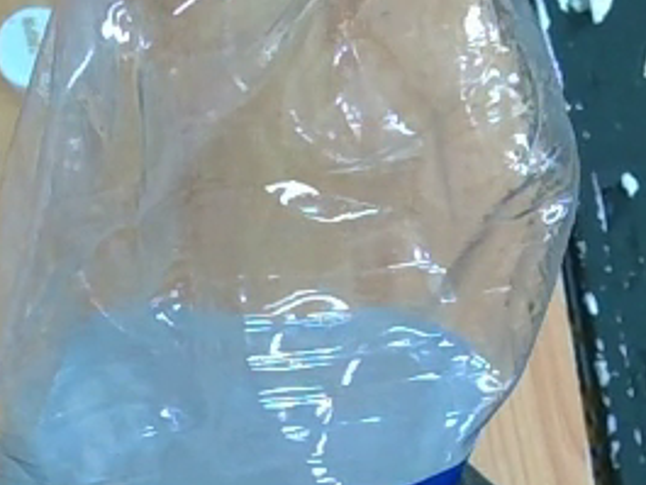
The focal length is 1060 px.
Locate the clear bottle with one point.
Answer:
(281, 193)

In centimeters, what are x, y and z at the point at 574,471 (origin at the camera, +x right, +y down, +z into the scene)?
(8.4, 7.8, 35.9)

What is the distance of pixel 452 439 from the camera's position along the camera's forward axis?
0.122 metres

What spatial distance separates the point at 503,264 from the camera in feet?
0.404

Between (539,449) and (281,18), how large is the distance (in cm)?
27.9

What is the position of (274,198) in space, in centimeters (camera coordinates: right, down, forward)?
(-0.5, -0.4, 11.0)

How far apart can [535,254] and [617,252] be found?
0.834 ft

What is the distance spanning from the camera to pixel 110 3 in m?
0.107

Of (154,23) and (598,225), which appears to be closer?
(154,23)

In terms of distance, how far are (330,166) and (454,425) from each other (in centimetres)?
3.4

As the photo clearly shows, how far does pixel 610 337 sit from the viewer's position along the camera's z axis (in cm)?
36.5

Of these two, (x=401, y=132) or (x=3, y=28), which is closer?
(x=401, y=132)

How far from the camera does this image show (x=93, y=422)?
10.9 centimetres

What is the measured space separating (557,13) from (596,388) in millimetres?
130

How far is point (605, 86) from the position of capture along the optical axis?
377mm

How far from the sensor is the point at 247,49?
107 millimetres

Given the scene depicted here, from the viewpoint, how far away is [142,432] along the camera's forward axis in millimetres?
109
